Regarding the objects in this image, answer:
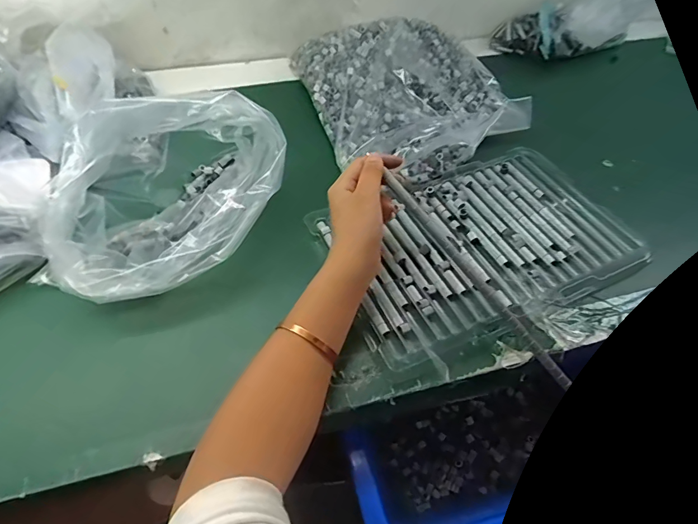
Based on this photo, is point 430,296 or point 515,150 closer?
point 430,296

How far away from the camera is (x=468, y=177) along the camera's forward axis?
502mm

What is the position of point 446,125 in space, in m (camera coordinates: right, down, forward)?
(0.115, -0.161, 0.502)

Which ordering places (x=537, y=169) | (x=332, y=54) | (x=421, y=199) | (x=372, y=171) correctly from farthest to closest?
(x=332, y=54)
(x=537, y=169)
(x=421, y=199)
(x=372, y=171)

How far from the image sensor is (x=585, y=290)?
1.351 feet

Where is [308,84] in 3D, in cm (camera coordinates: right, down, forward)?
(-5.6, -24.4, 58.2)

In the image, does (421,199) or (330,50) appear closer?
(421,199)

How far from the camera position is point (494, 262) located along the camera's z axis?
0.429 metres

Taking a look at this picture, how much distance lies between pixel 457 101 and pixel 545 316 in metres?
0.315

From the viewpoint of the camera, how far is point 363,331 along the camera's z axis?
379 mm

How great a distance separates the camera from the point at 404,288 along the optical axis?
40.1 cm

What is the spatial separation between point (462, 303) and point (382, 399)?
0.397 feet

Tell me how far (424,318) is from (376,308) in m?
0.045

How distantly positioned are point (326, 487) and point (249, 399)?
0.741 ft

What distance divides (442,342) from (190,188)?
0.314 metres

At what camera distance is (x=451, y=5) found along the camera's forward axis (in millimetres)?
914

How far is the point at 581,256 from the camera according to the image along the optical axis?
17.10 inches

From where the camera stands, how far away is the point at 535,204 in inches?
19.02

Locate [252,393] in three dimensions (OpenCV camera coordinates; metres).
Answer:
(-0.070, 0.095, 0.306)

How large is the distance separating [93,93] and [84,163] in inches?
7.29

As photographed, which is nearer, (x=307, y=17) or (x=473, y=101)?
(x=473, y=101)

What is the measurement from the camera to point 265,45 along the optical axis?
65.4cm

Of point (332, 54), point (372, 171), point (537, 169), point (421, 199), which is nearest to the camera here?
point (372, 171)
